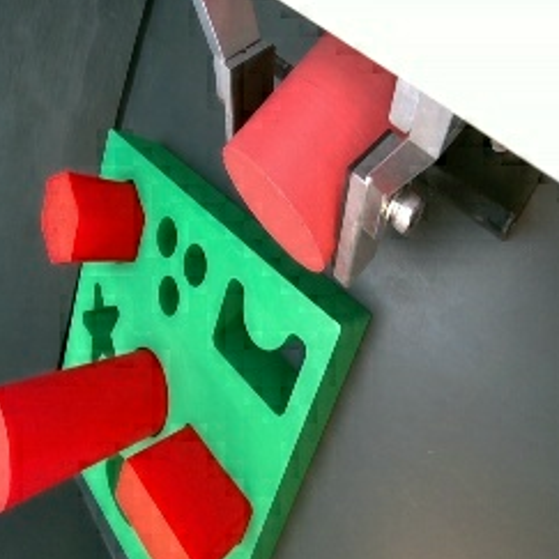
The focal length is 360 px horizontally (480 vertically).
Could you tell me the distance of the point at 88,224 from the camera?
0.234 meters

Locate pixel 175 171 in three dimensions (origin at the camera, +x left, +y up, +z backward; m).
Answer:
(0.081, 0.063, -0.279)

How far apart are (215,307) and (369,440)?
11.9cm

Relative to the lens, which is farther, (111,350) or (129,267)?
(111,350)

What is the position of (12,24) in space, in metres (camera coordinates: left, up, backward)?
(0.235, 0.169, -0.311)

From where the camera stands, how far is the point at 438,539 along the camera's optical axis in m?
0.212

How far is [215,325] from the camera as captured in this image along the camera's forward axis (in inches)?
9.22

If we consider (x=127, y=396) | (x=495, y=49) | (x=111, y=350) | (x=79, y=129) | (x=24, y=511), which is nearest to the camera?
(x=495, y=49)

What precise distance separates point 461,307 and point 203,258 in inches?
6.77

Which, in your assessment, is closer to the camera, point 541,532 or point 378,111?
point 378,111

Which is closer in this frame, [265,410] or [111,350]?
[265,410]

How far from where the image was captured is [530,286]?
185mm

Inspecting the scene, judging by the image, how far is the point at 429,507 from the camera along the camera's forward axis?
21.4 cm

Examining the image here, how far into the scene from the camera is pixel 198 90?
0.303 metres

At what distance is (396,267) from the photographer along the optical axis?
0.221 metres

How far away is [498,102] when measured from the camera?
0.066 metres

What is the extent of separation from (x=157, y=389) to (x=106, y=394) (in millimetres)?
37

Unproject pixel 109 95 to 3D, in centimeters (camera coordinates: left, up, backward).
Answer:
(16.6, 13.5, -34.6)

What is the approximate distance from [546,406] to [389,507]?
0.099 metres

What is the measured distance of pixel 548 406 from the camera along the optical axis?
18.2 centimetres

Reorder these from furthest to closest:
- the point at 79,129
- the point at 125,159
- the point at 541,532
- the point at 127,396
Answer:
the point at 79,129, the point at 125,159, the point at 127,396, the point at 541,532

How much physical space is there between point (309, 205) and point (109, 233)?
181 mm

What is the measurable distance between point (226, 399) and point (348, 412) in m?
0.081
